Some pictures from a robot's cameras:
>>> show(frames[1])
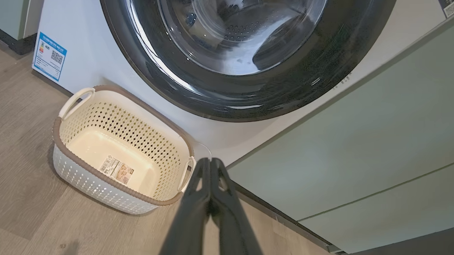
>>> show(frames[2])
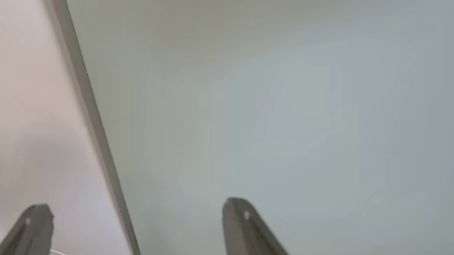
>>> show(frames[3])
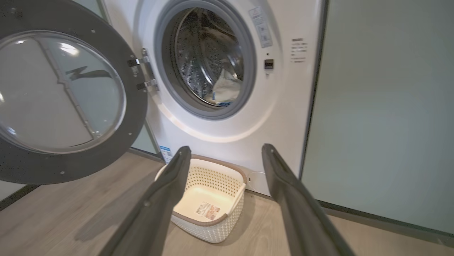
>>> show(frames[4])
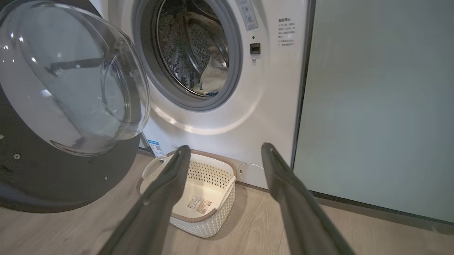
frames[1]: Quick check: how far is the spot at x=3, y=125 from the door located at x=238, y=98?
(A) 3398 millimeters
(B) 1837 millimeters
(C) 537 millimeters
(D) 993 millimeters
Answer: (C) 537 millimeters
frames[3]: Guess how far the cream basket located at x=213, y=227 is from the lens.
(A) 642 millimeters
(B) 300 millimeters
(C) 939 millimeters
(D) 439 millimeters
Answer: (D) 439 millimeters
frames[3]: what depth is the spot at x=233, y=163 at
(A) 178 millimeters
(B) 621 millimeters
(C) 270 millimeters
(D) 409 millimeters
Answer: (B) 621 millimeters
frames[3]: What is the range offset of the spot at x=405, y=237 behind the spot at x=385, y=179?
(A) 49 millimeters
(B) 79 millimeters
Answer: (B) 79 millimeters
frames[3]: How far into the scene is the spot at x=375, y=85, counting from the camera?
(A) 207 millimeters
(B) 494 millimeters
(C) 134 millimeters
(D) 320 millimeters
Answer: (D) 320 millimeters
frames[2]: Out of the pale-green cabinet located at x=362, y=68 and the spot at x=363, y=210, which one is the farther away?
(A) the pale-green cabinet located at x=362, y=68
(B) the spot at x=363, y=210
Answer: (B) the spot at x=363, y=210
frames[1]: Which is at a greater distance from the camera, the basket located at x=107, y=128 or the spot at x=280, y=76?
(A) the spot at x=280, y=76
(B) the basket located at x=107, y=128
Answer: (B) the basket located at x=107, y=128
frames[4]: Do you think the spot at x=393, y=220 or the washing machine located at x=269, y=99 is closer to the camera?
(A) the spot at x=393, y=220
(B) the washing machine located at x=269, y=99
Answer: (B) the washing machine located at x=269, y=99
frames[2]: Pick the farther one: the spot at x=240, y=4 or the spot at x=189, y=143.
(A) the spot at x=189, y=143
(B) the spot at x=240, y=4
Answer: (A) the spot at x=189, y=143
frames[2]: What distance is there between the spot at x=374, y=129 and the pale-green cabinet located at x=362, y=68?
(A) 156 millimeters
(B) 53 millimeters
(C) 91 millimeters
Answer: (B) 53 millimeters
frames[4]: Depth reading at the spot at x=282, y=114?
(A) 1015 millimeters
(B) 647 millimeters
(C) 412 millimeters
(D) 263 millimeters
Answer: (C) 412 millimeters
